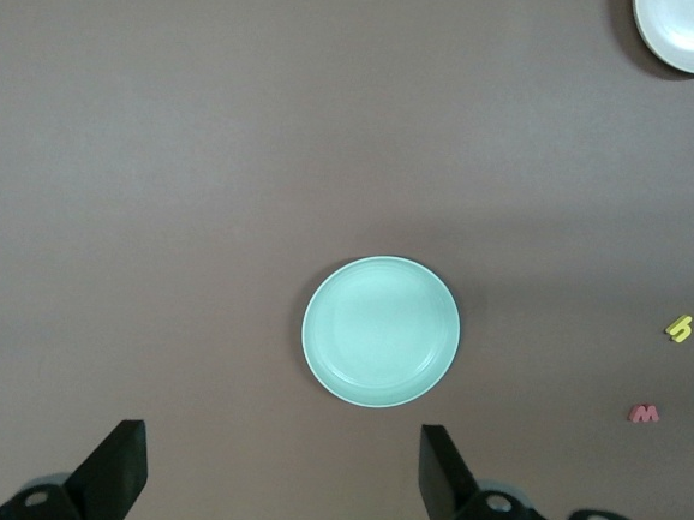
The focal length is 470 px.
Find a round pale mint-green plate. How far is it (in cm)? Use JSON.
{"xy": [380, 327], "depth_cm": 60.6}
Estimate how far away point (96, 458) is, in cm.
12.3
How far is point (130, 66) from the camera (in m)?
0.544
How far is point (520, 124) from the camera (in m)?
0.570
